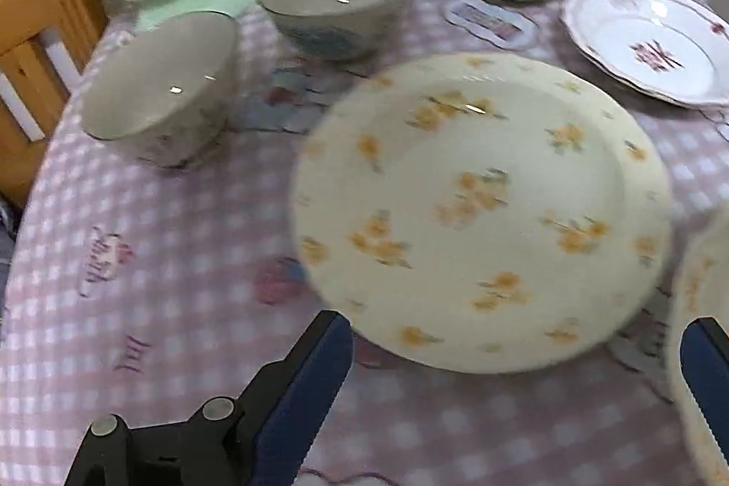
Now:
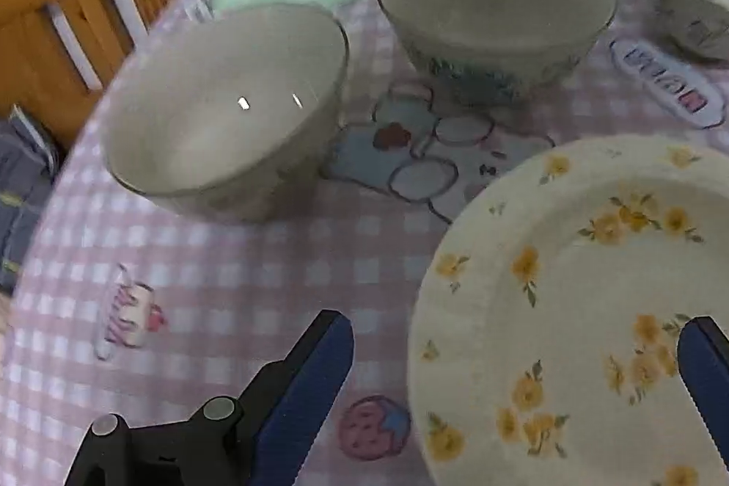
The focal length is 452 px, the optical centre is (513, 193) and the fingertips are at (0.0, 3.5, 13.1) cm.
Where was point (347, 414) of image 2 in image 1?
[259, 273]
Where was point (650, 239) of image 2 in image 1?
[462, 122]
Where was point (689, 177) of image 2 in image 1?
[484, 74]
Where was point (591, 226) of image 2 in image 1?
[414, 118]
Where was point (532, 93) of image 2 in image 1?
[374, 46]
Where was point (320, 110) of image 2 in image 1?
[220, 72]
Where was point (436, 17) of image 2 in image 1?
[302, 7]
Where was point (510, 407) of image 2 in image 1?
[362, 234]
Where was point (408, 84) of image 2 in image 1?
[289, 60]
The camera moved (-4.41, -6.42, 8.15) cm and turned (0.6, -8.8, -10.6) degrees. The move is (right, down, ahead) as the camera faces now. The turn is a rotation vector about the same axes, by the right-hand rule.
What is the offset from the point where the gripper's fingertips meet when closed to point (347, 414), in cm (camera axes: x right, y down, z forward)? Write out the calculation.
In image 1: (259, 273)
Lens distortion: too large to triangulate
Estimated depth ≈ 15.8 cm
Right of the camera ≈ -6.7 cm
Down from the camera ≈ 8.9 cm
From the fingertips = (right, down, depth) − fingertips = (-6.7, 8.9, 15.8) − (0.0, 3.5, 13.1) = (-6.7, 5.4, 2.7) cm
Is that point where the fingertips would close? no
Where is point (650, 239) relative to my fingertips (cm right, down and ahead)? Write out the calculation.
In image 1: (462, 122)
Lens distortion: small
Corrected for the turn = (462, 122) rotated by (-0.6, 8.8, 10.6) degrees = (545, 125)
Shift in y = 125 − 239 = -114 px
Pixels from centre = 125 − 193 = -68 px
Depth = (focal length × move down − pixels from centre × move ahead) / shift = (452 × (-6.42) − (-68) × 8.15) / (-114) = (-2901.84 − (-554.2)) / (-114) = -2347.64 / (-114) = 20.6 cm
Right of the camera ≈ 6.5 cm
Down from the camera ≈ 2.2 cm
From the fingertips = (right, down, depth) − fingertips = (6.5, 2.2, 20.6) − (0.0, 3.5, 13.1) = (6.5, -1.3, 7.5) cm
Is that point where the fingertips would close? no
